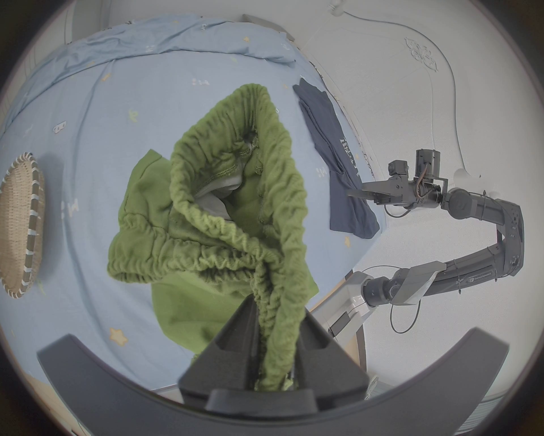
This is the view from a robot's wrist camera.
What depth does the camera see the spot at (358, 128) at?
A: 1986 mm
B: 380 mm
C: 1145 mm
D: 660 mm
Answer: D
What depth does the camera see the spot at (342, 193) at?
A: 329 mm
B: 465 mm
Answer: B
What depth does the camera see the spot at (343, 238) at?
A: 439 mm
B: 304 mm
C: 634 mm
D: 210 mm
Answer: A
